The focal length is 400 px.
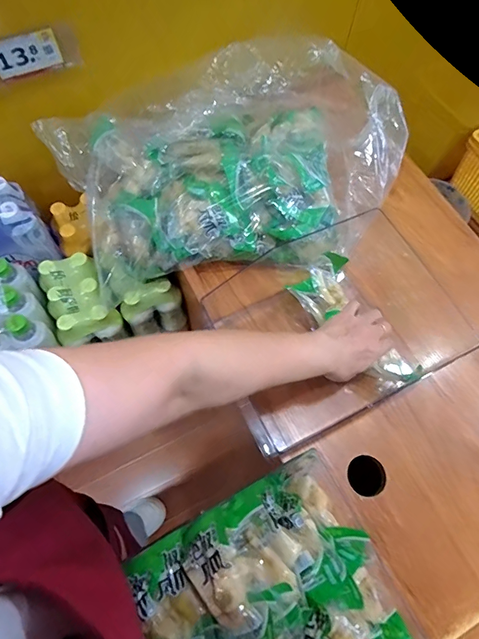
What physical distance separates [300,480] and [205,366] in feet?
0.748

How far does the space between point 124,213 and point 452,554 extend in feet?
2.200

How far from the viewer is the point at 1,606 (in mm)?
164

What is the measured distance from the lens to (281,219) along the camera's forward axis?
1.960 feet

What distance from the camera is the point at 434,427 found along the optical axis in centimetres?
57.7

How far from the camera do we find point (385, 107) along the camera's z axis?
2.202 ft

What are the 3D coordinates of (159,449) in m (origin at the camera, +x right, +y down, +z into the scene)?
(-0.249, 0.403, 1.234)

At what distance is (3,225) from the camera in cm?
64.6

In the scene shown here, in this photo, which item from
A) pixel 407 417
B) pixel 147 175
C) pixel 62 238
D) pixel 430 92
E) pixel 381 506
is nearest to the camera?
pixel 381 506

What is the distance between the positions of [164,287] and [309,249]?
0.264 m

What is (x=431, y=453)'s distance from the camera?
56.3cm

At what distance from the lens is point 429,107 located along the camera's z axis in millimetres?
1439

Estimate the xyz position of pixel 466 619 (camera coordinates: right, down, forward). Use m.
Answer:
(0.271, 0.357, 0.476)

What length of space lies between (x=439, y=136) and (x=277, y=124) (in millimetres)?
1111

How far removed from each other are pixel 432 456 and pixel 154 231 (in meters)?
0.519

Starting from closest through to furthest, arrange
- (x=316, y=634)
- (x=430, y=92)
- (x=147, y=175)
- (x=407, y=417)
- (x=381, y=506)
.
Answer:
(x=316, y=634), (x=381, y=506), (x=407, y=417), (x=147, y=175), (x=430, y=92)

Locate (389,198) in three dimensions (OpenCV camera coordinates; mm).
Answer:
(271, -219, 722)

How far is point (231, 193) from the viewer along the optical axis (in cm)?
59.2

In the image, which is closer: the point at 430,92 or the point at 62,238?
the point at 62,238

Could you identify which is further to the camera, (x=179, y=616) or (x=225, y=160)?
(x=225, y=160)

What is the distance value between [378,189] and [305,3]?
16.59 inches

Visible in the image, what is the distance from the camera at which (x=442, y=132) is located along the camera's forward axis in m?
1.472

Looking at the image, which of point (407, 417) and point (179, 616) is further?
point (407, 417)
